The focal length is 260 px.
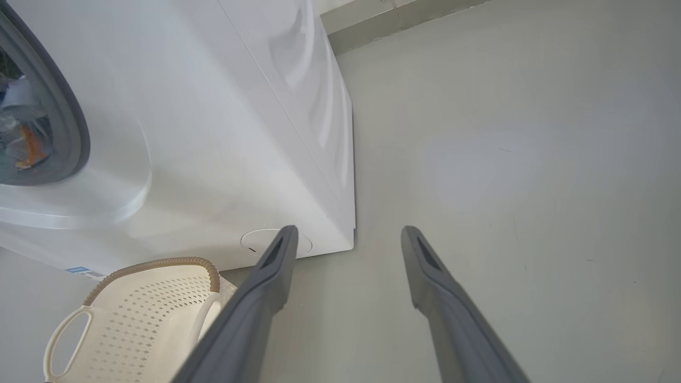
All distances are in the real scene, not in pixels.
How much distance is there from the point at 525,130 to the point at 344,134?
315 millimetres

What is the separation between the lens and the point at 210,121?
0.702 feet

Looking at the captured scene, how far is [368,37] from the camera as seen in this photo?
0.805 meters

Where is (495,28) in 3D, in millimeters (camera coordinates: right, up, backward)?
(384, 401, -634)

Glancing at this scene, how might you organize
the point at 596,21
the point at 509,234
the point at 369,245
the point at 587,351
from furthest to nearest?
the point at 596,21
the point at 369,245
the point at 509,234
the point at 587,351

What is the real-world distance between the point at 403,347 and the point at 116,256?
1.574ft

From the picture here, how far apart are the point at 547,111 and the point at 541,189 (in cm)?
16.7

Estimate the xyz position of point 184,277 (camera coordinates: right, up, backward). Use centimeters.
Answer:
(-25.1, -14.2, -40.9)

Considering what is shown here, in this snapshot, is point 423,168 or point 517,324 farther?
point 423,168

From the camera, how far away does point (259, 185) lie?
0.280 metres

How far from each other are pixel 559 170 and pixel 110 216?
648 mm

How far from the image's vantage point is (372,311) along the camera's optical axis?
0.368 m

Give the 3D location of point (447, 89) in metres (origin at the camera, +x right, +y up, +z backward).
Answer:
(0.234, 0.221, -0.573)

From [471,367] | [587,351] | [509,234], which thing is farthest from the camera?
[509,234]

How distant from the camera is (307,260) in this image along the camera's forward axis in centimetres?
45.5

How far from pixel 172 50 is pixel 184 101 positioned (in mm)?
40

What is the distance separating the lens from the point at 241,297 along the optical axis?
69 millimetres

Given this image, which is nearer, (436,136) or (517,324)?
(517,324)

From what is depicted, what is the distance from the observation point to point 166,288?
43.7 centimetres

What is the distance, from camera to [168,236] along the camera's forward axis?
373 mm

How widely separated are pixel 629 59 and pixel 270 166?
2.148ft

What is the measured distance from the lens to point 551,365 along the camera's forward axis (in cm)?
26.4

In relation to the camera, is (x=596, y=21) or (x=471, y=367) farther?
(x=596, y=21)
